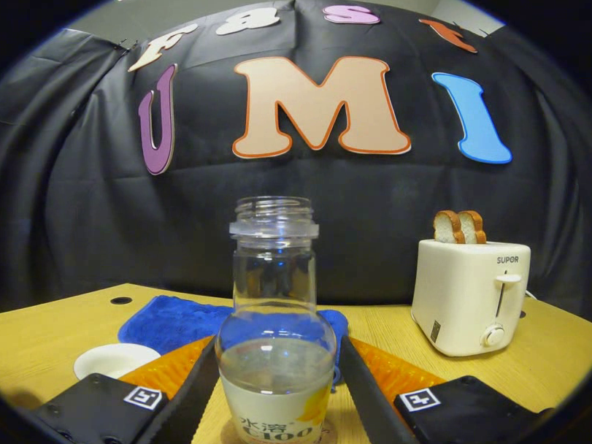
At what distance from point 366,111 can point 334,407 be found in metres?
0.542

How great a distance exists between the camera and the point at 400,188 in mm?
393

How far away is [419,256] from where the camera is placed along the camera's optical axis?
0.375 metres

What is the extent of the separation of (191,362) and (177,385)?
0.085ft

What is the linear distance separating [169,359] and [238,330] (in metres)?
0.052

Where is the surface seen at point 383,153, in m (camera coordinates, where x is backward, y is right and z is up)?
(-0.386, 0.169, 0.157)

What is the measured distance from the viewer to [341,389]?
17.3 centimetres

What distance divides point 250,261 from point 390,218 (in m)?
0.372

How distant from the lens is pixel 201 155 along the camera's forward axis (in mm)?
442

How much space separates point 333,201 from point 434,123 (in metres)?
0.334

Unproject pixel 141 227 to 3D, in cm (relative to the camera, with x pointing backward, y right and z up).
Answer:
(-46.0, -39.1, 0.2)

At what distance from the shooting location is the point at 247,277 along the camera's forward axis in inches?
3.75

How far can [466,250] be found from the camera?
21.5 centimetres

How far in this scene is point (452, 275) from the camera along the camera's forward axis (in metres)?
0.231

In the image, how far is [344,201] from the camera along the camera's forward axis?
410mm

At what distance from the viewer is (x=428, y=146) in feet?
1.220

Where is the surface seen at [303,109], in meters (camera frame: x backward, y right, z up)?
(-0.389, 0.017, 0.264)

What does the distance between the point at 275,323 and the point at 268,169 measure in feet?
1.225
